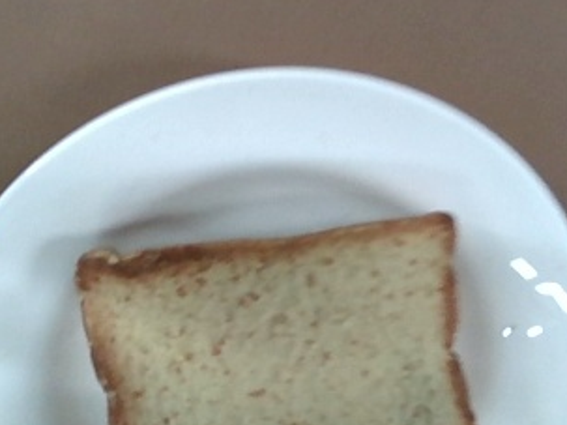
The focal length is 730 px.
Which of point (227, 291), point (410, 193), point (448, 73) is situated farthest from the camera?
point (448, 73)

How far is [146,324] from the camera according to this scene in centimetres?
21.1

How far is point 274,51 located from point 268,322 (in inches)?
3.69

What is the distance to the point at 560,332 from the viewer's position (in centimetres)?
24.9

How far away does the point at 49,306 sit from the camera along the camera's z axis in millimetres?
232

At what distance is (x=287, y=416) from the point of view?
0.613ft

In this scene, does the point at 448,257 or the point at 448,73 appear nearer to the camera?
the point at 448,257

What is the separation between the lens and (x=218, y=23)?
0.24 m

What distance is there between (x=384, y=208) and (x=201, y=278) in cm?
6.7

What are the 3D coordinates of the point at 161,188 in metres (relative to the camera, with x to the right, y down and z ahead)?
(-0.038, -0.008, 0.228)

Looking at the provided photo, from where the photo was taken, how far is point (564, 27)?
254 mm

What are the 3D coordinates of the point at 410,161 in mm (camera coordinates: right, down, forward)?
(39, -16, 225)

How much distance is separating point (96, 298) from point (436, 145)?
0.367 feet

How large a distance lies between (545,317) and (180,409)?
12.8 cm

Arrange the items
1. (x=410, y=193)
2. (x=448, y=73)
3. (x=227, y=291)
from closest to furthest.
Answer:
(x=227, y=291)
(x=410, y=193)
(x=448, y=73)

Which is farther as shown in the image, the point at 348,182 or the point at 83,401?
the point at 83,401

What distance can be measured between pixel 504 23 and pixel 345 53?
0.06 metres

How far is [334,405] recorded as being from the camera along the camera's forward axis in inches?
7.38

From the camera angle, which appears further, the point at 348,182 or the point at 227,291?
the point at 348,182

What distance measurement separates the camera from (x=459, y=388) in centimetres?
22.1

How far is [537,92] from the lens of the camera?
0.852ft

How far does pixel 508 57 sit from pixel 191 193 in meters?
0.12

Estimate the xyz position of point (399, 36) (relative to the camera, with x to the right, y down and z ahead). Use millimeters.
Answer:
(39, -60, 247)
